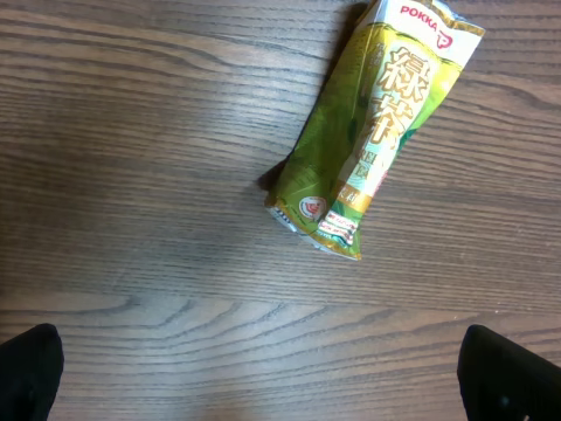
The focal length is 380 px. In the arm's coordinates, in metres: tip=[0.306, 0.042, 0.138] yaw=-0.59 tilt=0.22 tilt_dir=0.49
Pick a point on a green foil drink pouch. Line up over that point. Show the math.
Green foil drink pouch: at (411, 45)
Where the gripper would land: (228, 203)
Gap right in the image ≈ 0.081 m
Gap up in the image ≈ 0.087 m
Image right, in the arm's axes = (cos(yaw), sin(yaw)) = (cos(-0.59), sin(-0.59)) = (0.831, -0.556)
Image up, in the arm's axes = (-sin(yaw), cos(yaw)) = (0.556, 0.831)
Move = gap right × image right + gap up × image up = 0.081 × (0.831, -0.556) + 0.087 × (0.556, 0.831) = (0.116, 0.027) m
Target = tip + move = (0.306, 0.042) + (0.116, 0.027) = (0.422, 0.069) m
Distance to move = √(0.116² + 0.027²) = 0.119 m
Lined up to begin with (within 0.02 m)? 0.119 ≥ 0.02, so no
